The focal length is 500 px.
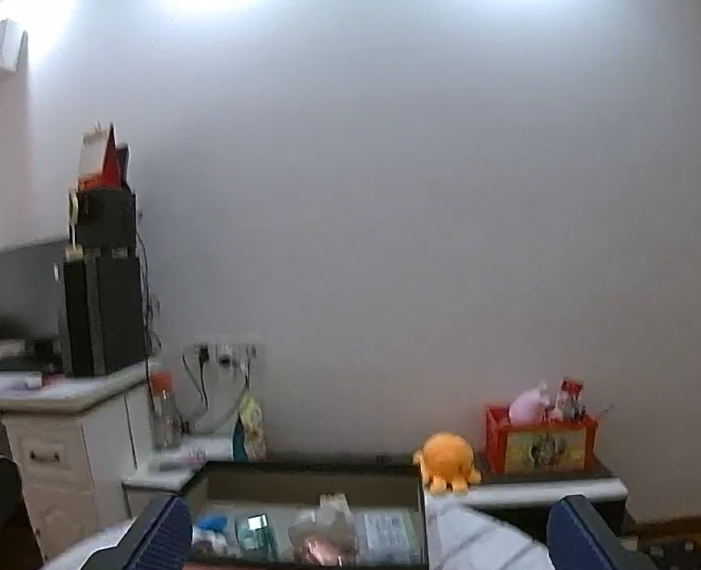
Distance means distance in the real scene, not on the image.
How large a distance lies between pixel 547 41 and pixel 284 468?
1622mm

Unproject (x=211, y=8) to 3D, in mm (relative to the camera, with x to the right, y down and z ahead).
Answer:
(-517, -1059, 1612)

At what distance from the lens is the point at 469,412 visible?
153.2 cm

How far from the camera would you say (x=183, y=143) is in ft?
5.308

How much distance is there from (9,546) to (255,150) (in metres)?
1.812

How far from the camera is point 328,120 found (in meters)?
1.569

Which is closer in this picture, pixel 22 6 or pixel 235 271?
pixel 235 271

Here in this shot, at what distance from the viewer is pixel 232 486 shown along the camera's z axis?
580mm

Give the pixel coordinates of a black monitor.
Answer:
[19,290]

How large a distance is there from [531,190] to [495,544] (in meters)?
1.282

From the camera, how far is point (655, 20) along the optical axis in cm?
145.5

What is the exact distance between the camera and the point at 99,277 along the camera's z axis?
1.323m

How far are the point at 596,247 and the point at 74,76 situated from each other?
80.99 inches

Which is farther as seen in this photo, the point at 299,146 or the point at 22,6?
the point at 22,6

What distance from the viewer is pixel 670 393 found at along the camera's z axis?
57.72 inches

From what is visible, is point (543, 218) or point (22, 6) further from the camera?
point (22, 6)

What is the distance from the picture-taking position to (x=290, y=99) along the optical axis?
1.580m

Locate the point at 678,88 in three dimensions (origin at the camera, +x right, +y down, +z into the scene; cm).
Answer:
(119.1, -79.2, 145.2)
